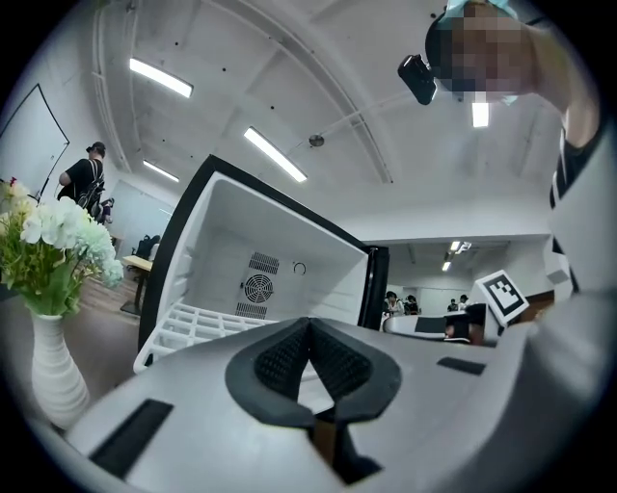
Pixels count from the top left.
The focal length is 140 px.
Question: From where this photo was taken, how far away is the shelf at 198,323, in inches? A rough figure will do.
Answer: approx. 6 in

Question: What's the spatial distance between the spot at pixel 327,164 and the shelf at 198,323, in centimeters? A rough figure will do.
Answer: approx. 324 cm

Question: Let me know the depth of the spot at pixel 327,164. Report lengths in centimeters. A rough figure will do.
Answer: approx. 277 cm

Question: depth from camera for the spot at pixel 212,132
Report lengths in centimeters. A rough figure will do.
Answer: approx. 246 cm

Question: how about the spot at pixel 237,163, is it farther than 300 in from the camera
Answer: no

